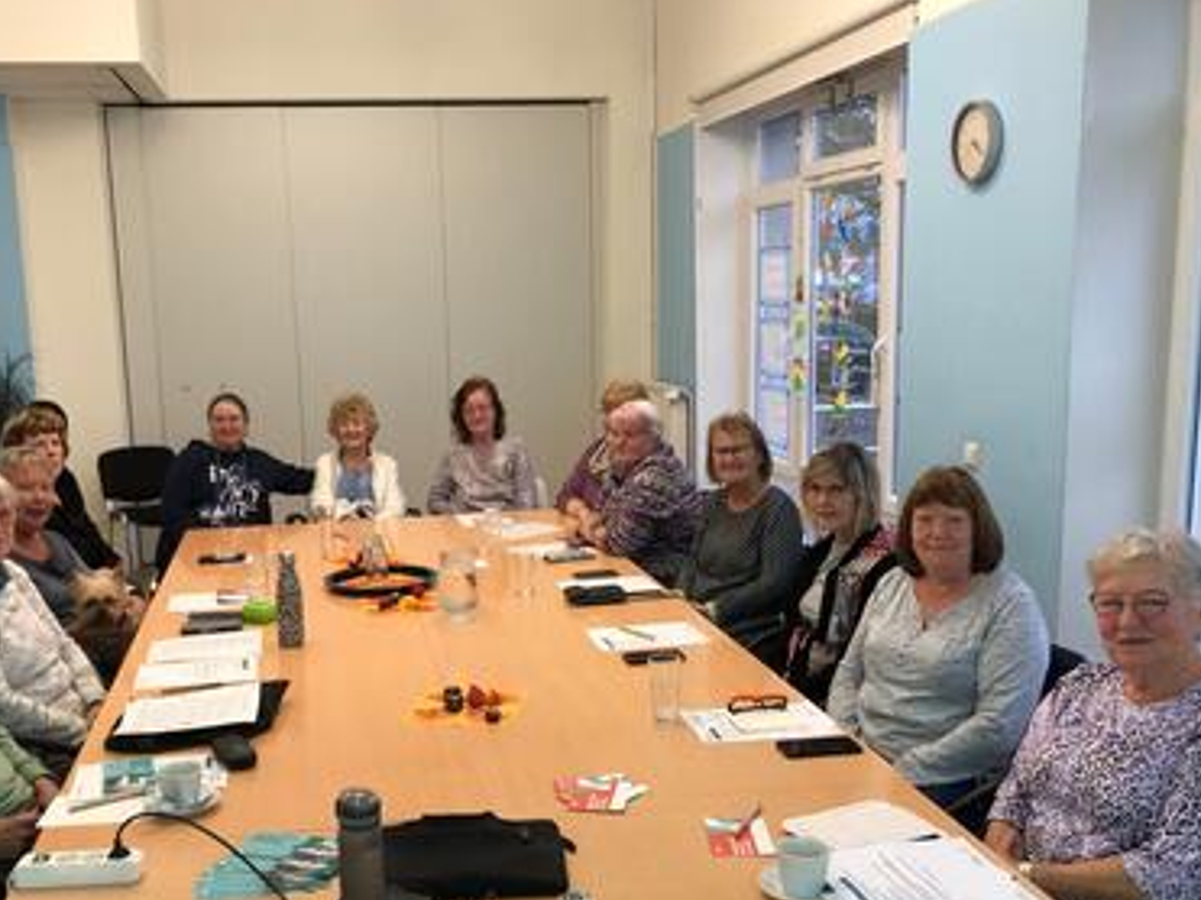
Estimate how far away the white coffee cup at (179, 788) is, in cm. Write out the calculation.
Edge pixels: (179, 758), (179, 813)
Physical size parallel to the image plane ≈ 8.8 cm
Size in the image = 813 - 758 = 55 px
Focal length ≈ 1290 px
Depth = focal length × physical size / size in the image = 1290 × 8.8 / 55 = 206.4 cm
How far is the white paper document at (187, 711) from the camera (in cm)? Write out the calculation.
Edge pixels: (120, 718), (260, 702)
Physical size parallel to the image plane ≈ 27.8 cm
Size in the image = √((260 - 120)² + (718 - 702)²) = 141 px
Depth = focal length × physical size / size in the image = 1290 × 27.8 / 141 = 254.3 cm
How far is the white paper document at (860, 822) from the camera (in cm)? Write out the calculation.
Edge pixels: (780, 825), (940, 833)
Physical size parallel to the image plane ≈ 24.2 cm
Size in the image = √((940 - 780)² + (833 - 825)²) = 160 px
Depth = focal length × physical size / size in the image = 1290 × 24.2 / 160 = 195.1 cm
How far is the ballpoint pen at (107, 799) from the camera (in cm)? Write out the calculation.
Edge pixels: (68, 808), (145, 789)
Physical size parallel to the image plane ≈ 13.0 cm
Size in the image = √((145 - 68)² + (808 - 789)²) = 79 px
Depth = focal length × physical size / size in the image = 1290 × 13.0 / 79 = 212.3 cm
